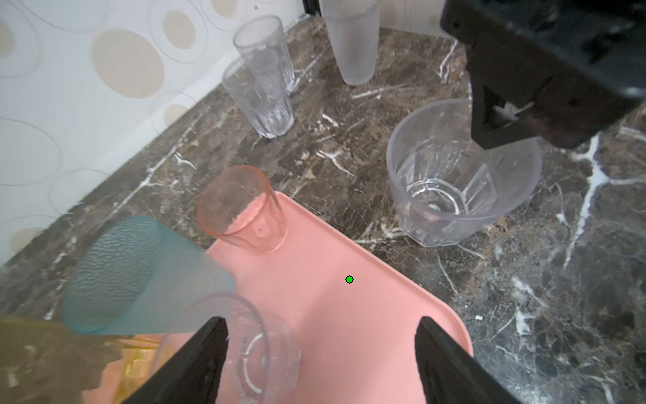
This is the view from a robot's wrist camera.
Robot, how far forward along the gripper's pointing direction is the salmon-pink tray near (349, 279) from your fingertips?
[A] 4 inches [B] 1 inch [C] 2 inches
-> [A] 4 inches
